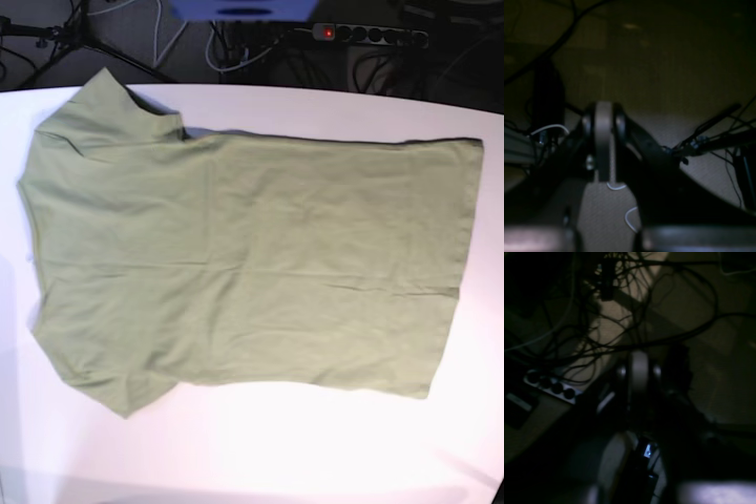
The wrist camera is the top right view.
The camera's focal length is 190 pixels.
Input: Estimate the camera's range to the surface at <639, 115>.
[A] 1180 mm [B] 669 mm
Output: B
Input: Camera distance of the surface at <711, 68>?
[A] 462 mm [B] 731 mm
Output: B
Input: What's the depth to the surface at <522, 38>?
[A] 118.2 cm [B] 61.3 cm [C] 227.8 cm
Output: B
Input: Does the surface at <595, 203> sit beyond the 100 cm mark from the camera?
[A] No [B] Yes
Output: A
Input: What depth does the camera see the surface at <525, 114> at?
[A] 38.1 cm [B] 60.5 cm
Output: B
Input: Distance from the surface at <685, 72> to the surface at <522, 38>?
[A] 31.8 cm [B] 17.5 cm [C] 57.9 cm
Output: C
